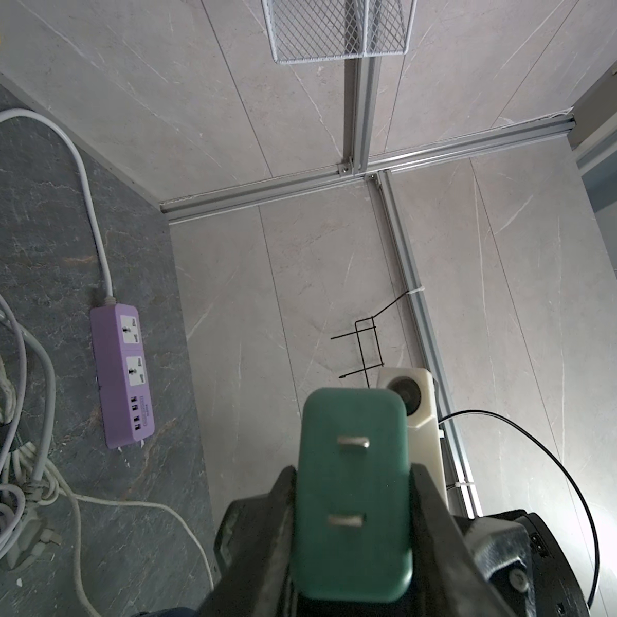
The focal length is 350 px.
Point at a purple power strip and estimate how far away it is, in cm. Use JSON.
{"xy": [116, 335], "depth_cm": 41.4}
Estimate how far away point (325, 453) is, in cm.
8.1
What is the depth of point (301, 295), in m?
0.755
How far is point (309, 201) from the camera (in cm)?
78.8
